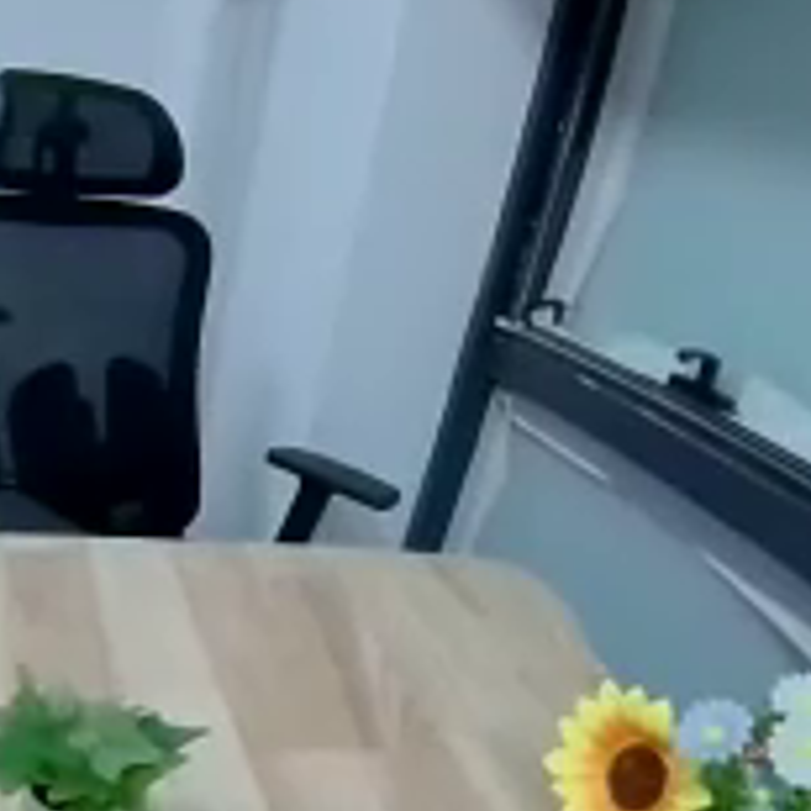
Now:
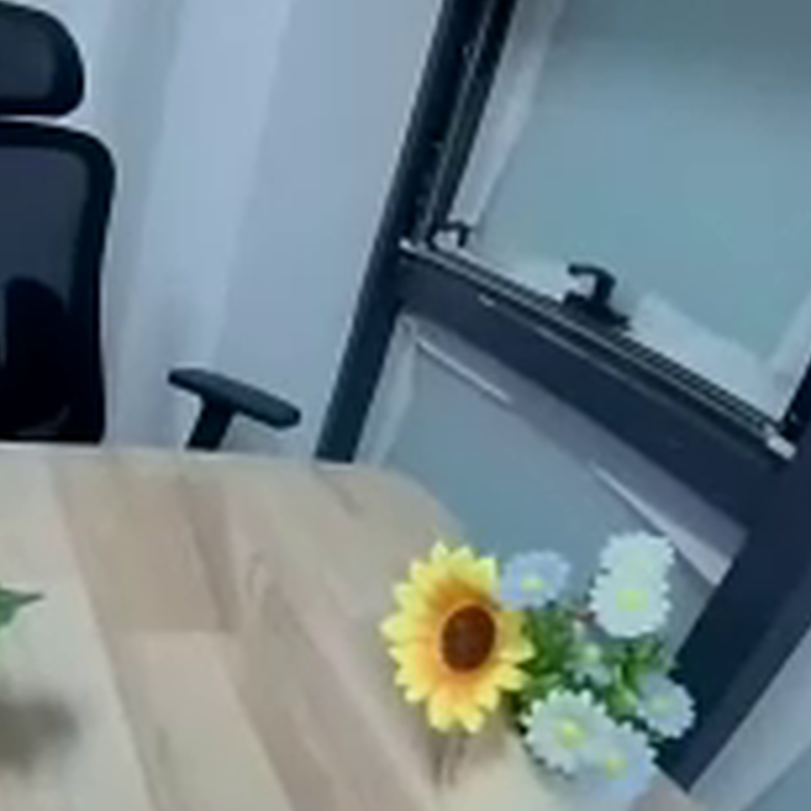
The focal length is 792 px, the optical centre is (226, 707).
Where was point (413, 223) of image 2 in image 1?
[509, 302]
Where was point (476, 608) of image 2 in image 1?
[645, 748]
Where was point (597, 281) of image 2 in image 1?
[703, 365]
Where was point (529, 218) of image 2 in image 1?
[625, 296]
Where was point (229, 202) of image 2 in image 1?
[325, 281]
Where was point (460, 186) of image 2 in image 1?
[555, 265]
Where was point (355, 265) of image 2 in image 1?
[450, 344]
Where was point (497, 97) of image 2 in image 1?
[592, 174]
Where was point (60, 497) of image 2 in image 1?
[189, 600]
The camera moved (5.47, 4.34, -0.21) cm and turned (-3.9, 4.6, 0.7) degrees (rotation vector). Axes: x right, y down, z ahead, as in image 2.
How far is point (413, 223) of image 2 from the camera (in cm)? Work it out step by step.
Same point in image 1: (509, 302)
Lens distortion: too large to triangulate
Depth ≈ 119.9 cm
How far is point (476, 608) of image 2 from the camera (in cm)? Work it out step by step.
Same point in image 1: (645, 748)
Lens distortion: too large to triangulate
Depth ≈ 40.5 cm
